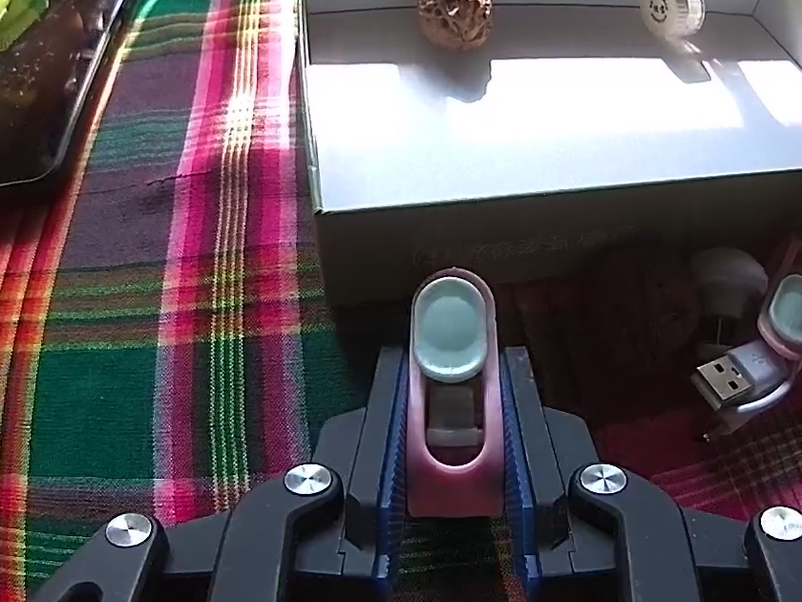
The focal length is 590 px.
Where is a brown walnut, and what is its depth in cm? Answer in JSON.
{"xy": [453, 10], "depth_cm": 20.8}
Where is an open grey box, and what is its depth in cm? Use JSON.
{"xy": [603, 225], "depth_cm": 14.7}
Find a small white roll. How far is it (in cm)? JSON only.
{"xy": [671, 7], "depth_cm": 23.4}
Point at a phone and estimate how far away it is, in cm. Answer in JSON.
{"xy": [32, 82], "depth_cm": 18.3}
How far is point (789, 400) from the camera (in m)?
0.142
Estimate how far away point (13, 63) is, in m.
0.190
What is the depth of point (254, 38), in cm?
22.3
